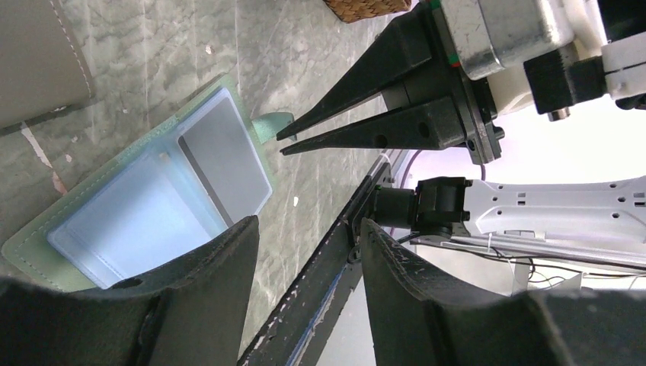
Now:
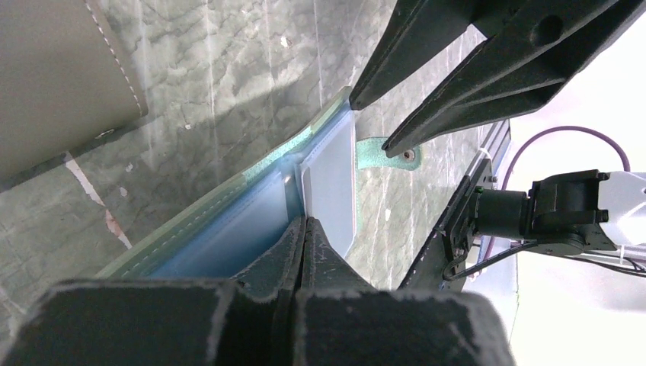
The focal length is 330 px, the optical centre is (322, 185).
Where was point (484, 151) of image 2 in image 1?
[385, 156]
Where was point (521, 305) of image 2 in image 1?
hidden
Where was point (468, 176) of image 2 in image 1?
[369, 176]
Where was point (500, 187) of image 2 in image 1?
[397, 187]
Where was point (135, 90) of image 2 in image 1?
[87, 77]
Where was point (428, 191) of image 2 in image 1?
[333, 185]
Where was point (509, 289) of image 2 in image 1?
hidden
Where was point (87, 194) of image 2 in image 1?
[38, 156]
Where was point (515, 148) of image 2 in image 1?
[411, 156]
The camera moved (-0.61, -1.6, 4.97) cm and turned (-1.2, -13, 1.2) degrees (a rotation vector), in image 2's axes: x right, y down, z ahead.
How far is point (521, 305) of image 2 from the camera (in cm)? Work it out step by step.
In image 1: hidden, so can't triangulate
Depth by eye ≈ 105.1 cm
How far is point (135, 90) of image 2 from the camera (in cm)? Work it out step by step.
In image 1: (87, 77)
Lens distortion: small
With the camera's turn undone = (87, 77) rotated by (1.2, 13, -1.2) degrees = (183, 86)
Parallax in x = 183 − 135 = 48 px
Pixels from centre = 183 − 322 = -139 px
Depth = (focal length × move right − pixels from centre × move ahead) / parallax = (330 × (-0.61) − (-139) × 4.97) / 48 = (-201.3 − (-690.83)) / 48 = 489.53 / 48 = 10.2 cm
